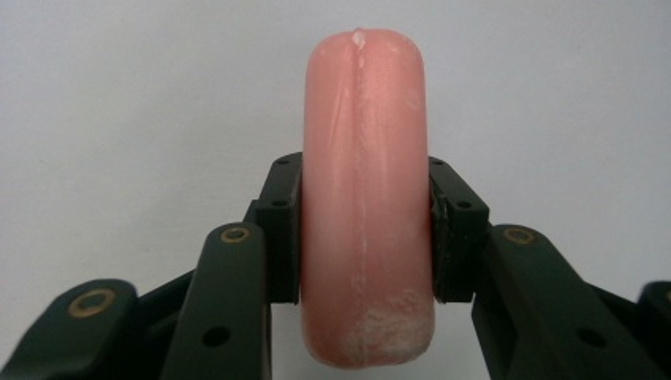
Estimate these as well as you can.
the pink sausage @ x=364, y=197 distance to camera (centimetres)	8.1
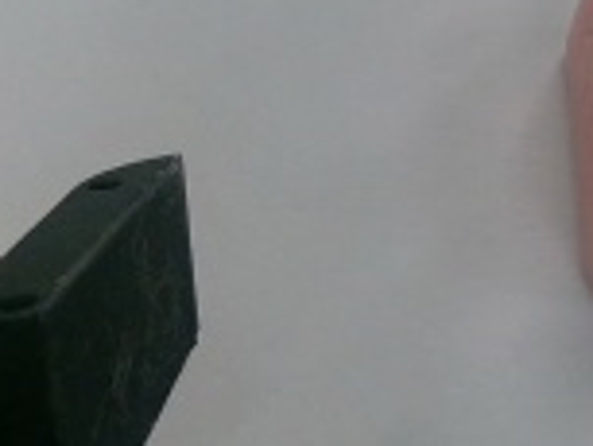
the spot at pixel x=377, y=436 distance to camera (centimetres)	19.7
